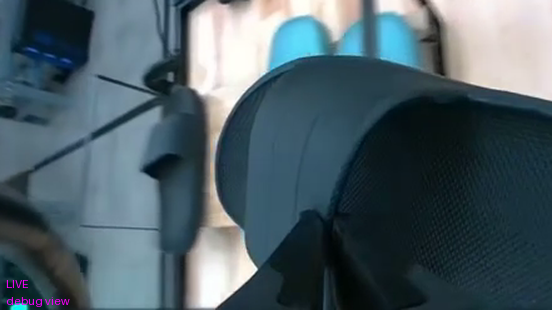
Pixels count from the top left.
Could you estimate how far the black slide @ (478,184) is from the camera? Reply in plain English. The depth is 13 centimeters.
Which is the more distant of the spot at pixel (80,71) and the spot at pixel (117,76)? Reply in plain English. I think the spot at pixel (80,71).
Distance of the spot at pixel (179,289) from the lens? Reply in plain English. 62 centimeters from the camera.
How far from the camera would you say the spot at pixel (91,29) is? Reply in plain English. It's 329 centimeters away.
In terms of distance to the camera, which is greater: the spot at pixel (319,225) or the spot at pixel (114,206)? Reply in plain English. The spot at pixel (114,206) is the farther one.
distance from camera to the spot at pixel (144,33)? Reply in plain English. I'd say 270 centimeters.
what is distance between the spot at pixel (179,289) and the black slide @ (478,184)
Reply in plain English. They're about 57 centimeters apart.
